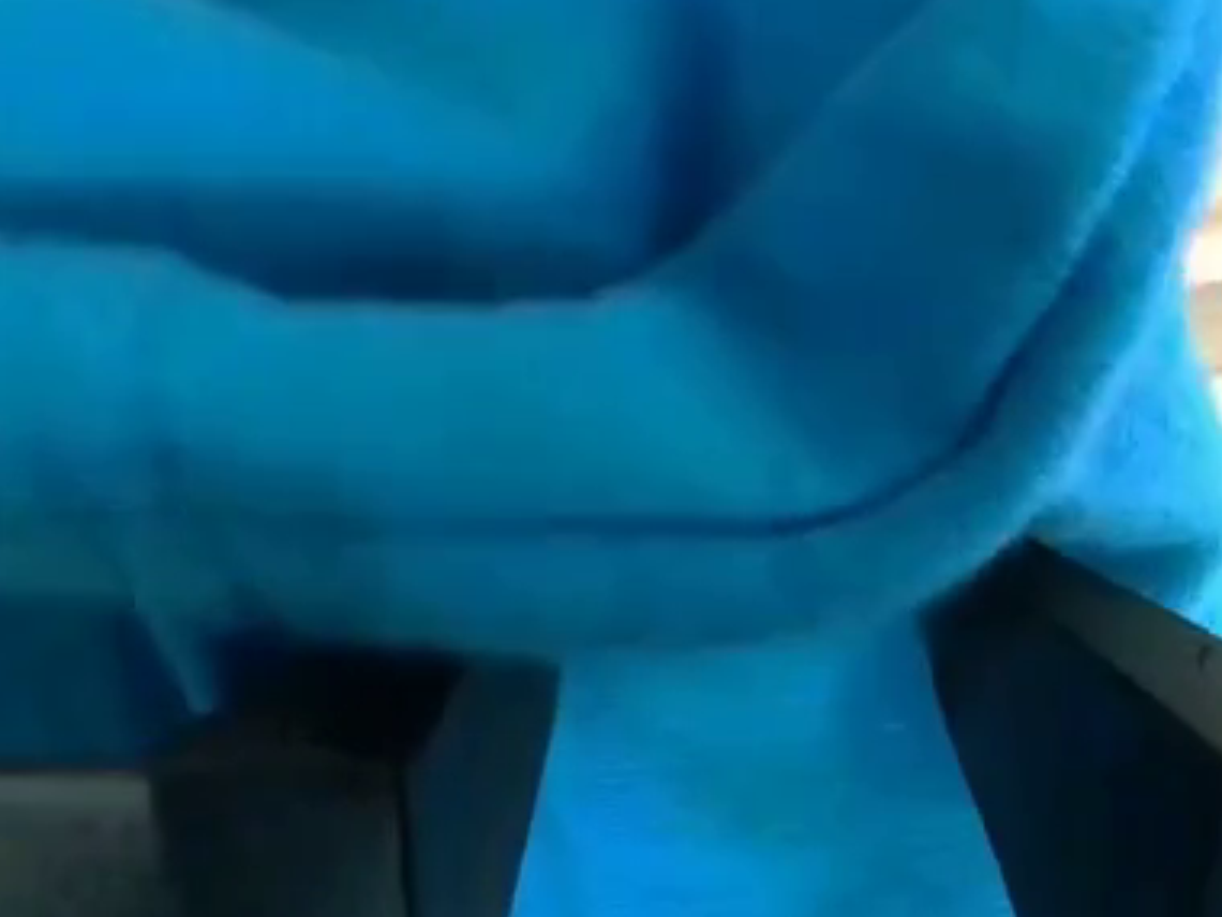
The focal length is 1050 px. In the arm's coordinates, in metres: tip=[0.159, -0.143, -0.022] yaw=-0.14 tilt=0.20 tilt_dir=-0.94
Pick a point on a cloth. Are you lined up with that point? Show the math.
Cloth: at (731, 751)
Going straight down, the gripper lands at: (753, 556)
Gap right in the picture ≈ -0.006 m
Gap up in the picture ≈ -0.011 m
Picture right, in the arm's axes = (cos(yaw), sin(yaw)) = (cos(-0.14), sin(-0.14)) = (0.990, -0.140)
Picture up, in the arm's axes = (-sin(yaw), cos(yaw)) = (0.140, 0.990)
Move = gap right × picture right + gap up × picture up = -0.006 × (0.990, -0.140) + (-0.011) × (0.140, 0.990) = (-0.007, -0.010) m
Goal = tip + move = (0.159, -0.143) + (-0.007, -0.010) = (0.152, -0.153) m
Distance to move = √((-0.007)² + (-0.010)²) = 0.012 m
Lined up (within 0.02 m)? 0.012 < 0.02, so yes
